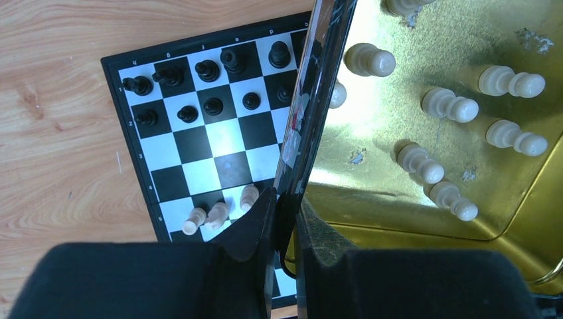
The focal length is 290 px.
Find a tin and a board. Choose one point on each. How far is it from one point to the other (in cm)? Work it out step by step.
Tin: pixel (398, 153), depth ≈ 16.4 cm
Board: pixel (226, 136), depth ≈ 27.0 cm
Difference in the image plane ≈ 12.2 cm
Depth difference = 27.0 - 16.4 = 10.6 cm
Total distance = sqrt(difference in the image plane^2 + depth difference^2) = sqrt(12.2^2 + 10.6^2) = 16.2 cm
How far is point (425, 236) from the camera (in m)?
0.185
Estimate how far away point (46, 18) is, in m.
0.262
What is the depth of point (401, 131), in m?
0.159
